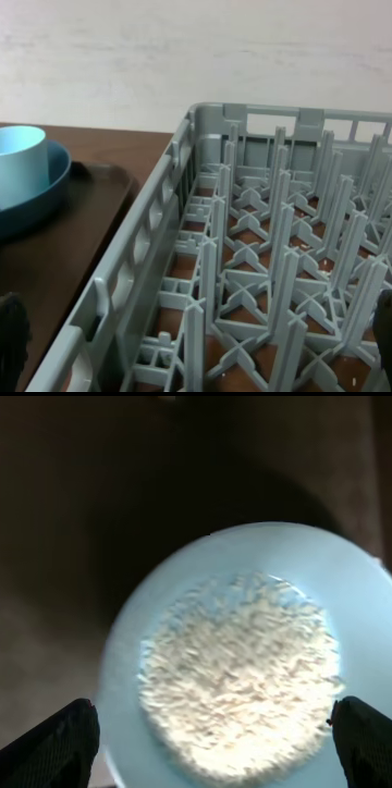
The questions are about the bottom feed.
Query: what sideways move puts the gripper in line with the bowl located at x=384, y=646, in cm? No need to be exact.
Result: right: 7 centimeters
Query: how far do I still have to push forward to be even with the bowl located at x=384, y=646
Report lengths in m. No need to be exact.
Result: ~0.05 meters
